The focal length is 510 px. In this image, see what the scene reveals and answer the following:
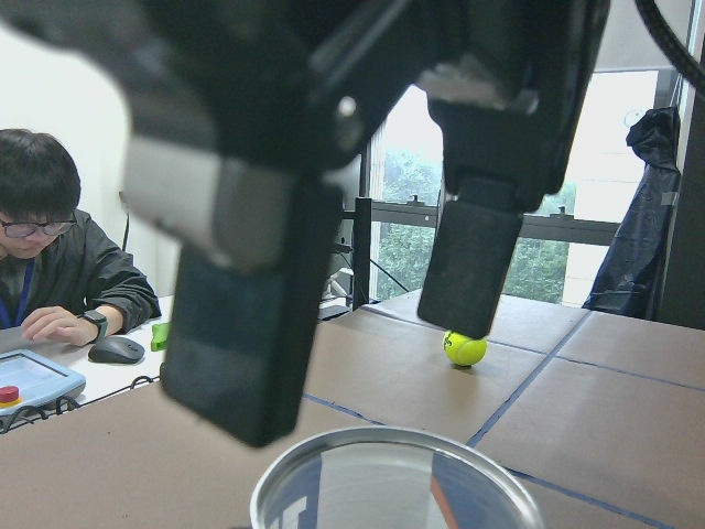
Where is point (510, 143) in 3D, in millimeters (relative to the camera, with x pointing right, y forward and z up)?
(51, 165, 40)

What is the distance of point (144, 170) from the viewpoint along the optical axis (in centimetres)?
8.7

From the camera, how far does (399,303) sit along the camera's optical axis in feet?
3.858

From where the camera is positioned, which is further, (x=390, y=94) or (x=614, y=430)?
(x=614, y=430)

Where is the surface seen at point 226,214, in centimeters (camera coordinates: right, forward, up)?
(-2.1, 8.5, 0.9)

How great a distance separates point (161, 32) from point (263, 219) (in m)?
0.031

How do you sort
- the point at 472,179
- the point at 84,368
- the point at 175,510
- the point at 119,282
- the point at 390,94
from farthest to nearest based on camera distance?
1. the point at 119,282
2. the point at 84,368
3. the point at 175,510
4. the point at 472,179
5. the point at 390,94

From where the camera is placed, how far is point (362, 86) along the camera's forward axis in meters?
0.090

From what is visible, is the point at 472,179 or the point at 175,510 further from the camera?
the point at 175,510

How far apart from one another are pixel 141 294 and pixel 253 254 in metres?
1.275

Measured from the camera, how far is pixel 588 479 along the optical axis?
20.41 inches

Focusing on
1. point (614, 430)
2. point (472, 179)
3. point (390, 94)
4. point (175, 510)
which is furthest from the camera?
point (614, 430)

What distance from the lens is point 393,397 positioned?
68.6cm

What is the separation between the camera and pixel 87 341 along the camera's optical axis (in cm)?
107.4

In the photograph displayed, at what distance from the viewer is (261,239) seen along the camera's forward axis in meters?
0.088

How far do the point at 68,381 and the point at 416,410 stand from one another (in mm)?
583

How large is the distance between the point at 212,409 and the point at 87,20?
7.7cm

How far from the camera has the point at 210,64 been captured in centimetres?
7.5

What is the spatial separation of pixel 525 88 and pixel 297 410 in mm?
111

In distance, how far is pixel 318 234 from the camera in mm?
93

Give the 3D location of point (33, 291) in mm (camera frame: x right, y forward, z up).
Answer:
(-729, 1166, -55)

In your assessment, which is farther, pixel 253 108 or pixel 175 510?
pixel 175 510

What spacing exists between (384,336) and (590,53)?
0.814 m
